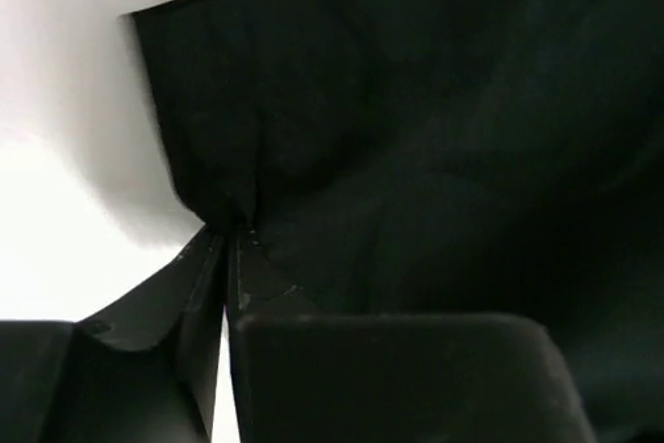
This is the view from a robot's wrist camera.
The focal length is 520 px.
For the trousers located at [424, 145], what's the left/right correction for the gripper in inches?
Answer: right: 2.2 inches
What's the along-axis gap between the gripper tips and the trousers located at [424, 145] in inches?
Answer: 0.8 inches
